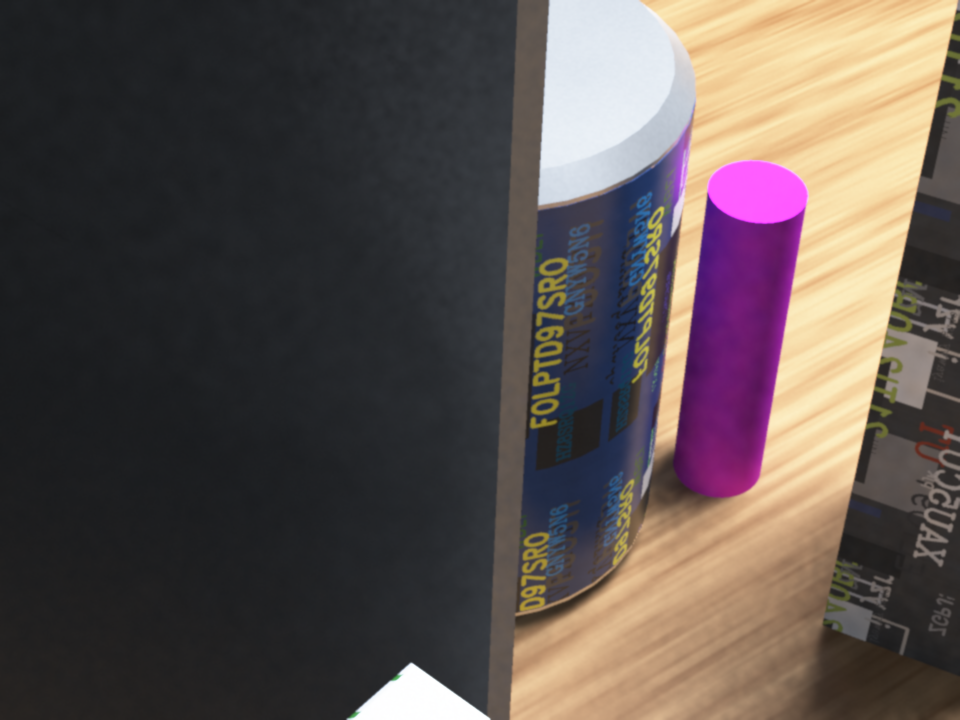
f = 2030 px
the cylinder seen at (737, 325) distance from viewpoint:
0.391 m.
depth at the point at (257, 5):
0.160 m.
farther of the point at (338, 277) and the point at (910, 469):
The point at (910, 469).
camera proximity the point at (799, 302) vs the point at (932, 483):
The point at (932, 483).
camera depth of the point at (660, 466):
0.430 m.
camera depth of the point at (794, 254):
0.383 m.
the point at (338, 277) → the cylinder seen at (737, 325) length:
0.223 m.
